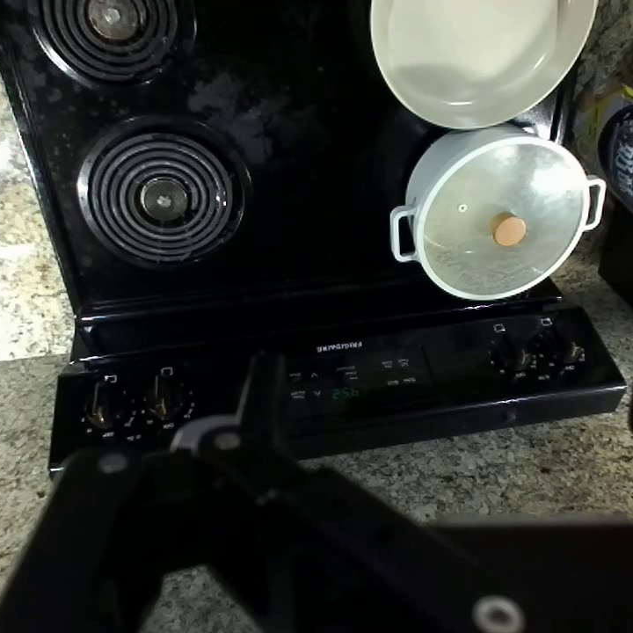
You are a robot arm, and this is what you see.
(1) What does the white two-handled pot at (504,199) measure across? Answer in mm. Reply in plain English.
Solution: The white two-handled pot at (504,199) is approximately 241 millimetres in width.
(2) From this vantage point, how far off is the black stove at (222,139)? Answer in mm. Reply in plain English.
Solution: The range from the camera to the black stove at (222,139) is 830 millimetres.
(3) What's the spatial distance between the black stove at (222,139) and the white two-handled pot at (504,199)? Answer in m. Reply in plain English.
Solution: The black stove at (222,139) and the white two-handled pot at (504,199) sit about 0.379 metres from each other.
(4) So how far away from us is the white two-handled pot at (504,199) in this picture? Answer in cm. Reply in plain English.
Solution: Measured from the camera, the white two-handled pot at (504,199) is 86.3 centimetres away.
